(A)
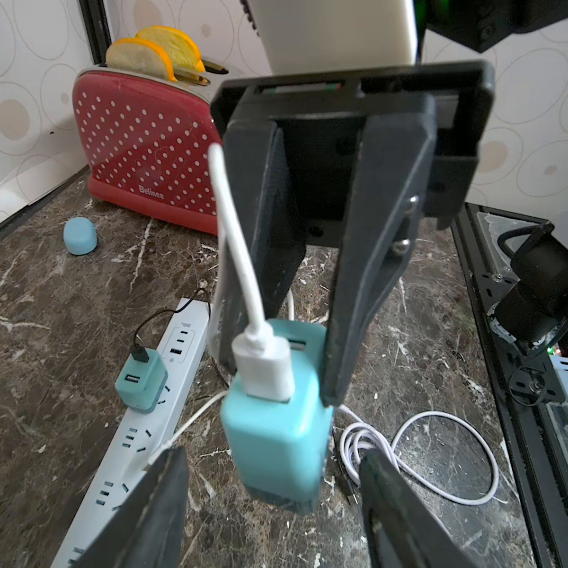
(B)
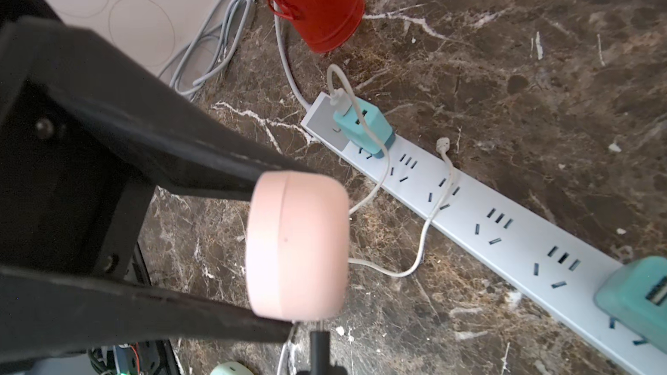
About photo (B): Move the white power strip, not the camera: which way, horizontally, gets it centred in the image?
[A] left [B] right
[A]
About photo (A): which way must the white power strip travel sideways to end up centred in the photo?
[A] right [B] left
[A]
